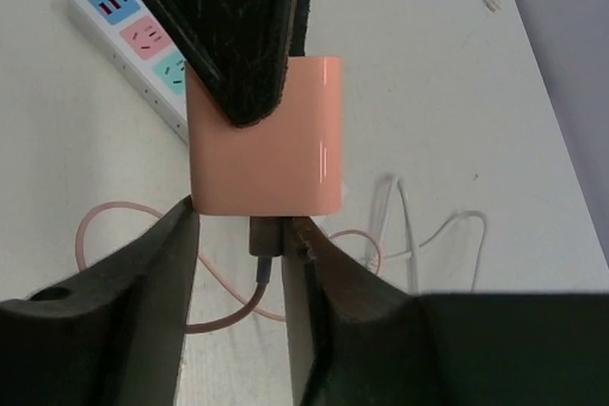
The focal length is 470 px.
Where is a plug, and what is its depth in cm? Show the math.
Location: (265, 134)
Edges: (189, 139), (340, 135)
Size in the image = √((340 − 189)² + (139 − 135)²) = 151 px
Real size ≈ 4.0 cm
Distance from the camera = focal length × real size ÷ size in the image = 470 × 4.0 ÷ 151 = 12.5 cm
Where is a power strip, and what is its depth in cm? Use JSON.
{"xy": [134, 32], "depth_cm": 41.1}
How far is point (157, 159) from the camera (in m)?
0.415
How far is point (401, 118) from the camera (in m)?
0.526
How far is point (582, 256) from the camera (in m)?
0.558
